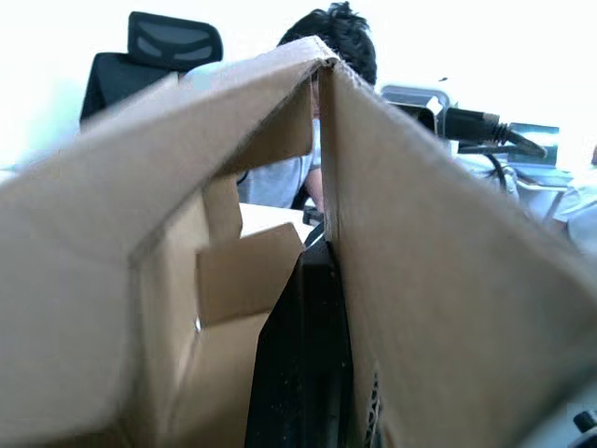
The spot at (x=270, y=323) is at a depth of 0.067 meters.
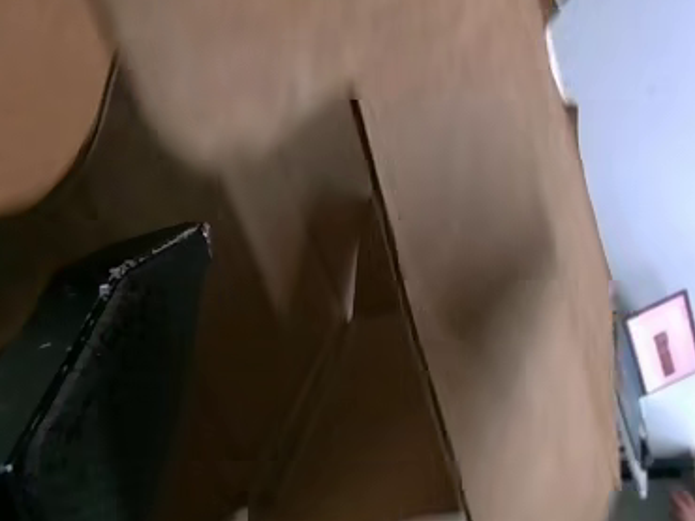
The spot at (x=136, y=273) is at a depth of 0.076 meters.
